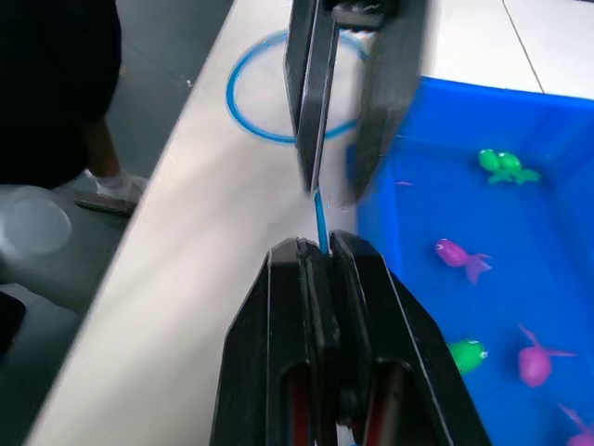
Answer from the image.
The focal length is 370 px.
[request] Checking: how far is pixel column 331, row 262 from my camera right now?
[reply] 8 centimetres
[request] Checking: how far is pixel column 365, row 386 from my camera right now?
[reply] 6 centimetres
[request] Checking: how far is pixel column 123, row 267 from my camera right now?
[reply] 24 centimetres
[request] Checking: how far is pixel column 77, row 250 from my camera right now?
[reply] 37 centimetres
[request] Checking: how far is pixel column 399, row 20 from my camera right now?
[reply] 11 centimetres
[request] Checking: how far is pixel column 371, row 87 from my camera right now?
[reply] 10 centimetres
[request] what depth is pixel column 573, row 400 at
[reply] 21 centimetres
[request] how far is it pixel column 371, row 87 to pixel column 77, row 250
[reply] 37 centimetres
